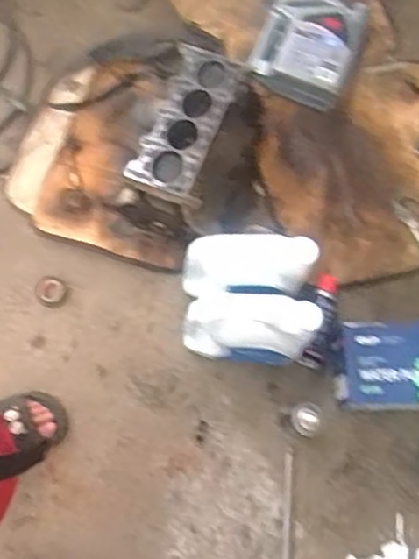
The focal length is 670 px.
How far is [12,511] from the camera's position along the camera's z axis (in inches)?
52.88

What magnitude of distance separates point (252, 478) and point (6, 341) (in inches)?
22.26

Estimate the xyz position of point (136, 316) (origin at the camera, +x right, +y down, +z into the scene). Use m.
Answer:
(-0.153, 0.072, 1.426)

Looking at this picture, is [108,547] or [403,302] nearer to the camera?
[108,547]

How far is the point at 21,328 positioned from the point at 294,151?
0.71 m

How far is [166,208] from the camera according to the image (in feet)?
4.44

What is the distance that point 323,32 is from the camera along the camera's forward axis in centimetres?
149.8

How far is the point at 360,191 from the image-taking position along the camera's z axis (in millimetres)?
1514

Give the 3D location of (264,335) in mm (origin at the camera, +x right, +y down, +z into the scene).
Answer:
(97, 92, 1197)

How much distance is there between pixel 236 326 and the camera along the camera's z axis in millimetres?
1190

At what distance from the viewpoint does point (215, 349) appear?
1309 millimetres

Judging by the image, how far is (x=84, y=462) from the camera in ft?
4.47

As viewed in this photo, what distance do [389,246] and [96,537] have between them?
0.84 metres

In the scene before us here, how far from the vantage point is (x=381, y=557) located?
1343 millimetres

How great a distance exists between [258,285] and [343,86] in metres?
0.56

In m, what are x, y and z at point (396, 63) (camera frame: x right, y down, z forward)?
(0.462, -0.533, 1.575)

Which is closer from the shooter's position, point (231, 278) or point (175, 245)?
point (231, 278)

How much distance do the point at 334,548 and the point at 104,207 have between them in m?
0.83

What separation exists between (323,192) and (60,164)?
60.4 centimetres

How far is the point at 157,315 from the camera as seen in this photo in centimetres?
142.5

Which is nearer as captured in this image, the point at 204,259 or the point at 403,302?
the point at 204,259
